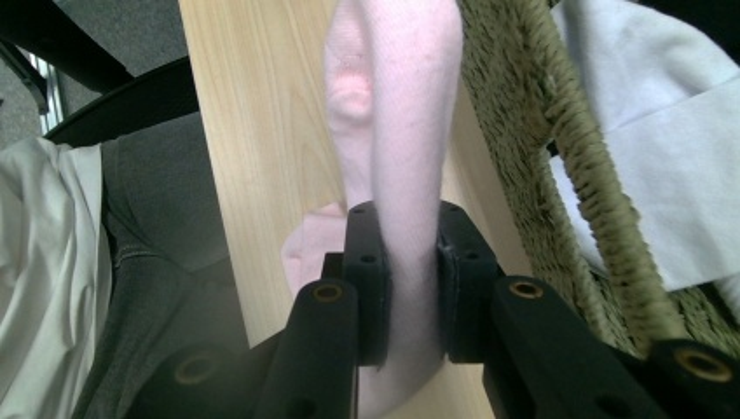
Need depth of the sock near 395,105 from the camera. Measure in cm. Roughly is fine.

About 8 cm.

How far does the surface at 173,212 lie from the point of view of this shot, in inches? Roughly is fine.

About 15 in.

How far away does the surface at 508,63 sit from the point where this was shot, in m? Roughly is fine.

About 0.14 m.

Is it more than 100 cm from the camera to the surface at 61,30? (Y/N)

N.

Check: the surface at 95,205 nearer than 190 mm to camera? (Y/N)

N.

